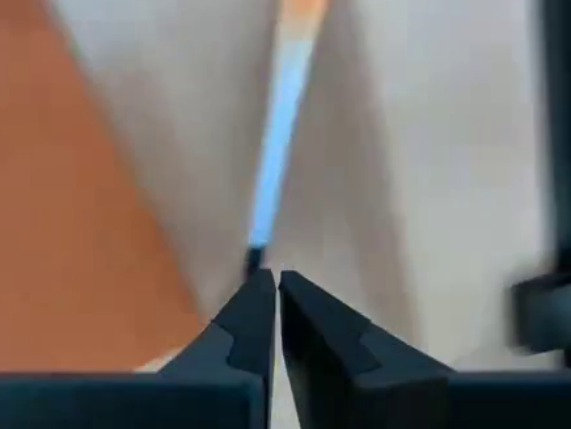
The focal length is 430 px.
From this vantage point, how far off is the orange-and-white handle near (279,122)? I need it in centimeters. 11.7
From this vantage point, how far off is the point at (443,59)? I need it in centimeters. 12.9
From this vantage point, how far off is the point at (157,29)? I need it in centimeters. 10.0
